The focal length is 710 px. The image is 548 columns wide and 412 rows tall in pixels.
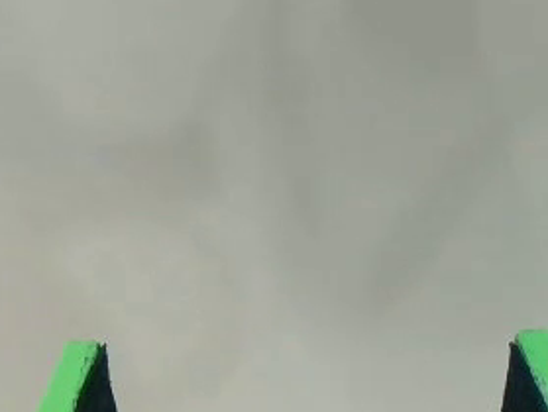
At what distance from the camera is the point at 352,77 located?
1.095 ft

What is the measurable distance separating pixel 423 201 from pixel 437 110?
0.045m

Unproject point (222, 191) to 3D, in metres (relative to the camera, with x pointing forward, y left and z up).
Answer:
(0.322, 0.023, 0.007)

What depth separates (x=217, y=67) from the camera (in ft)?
1.056

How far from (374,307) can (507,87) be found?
0.431ft

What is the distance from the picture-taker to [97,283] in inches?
12.25

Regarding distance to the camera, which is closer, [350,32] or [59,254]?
[59,254]

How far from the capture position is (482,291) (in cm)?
34.5

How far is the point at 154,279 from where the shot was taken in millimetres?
316

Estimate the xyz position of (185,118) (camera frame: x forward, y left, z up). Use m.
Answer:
(0.319, 0.040, 0.039)

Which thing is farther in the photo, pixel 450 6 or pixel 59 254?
pixel 450 6

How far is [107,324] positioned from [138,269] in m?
0.029

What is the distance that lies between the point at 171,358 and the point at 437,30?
20.3cm

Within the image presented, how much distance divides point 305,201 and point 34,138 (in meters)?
0.127

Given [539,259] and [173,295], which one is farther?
[539,259]

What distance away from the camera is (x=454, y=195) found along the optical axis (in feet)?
1.125

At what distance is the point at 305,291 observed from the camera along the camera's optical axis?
32.8 cm

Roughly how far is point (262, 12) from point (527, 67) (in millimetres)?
142

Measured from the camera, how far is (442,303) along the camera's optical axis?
0.341 m

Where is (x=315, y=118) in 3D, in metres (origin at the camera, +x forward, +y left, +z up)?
(0.330, -0.019, 0.041)

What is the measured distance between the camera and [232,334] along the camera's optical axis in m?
0.322
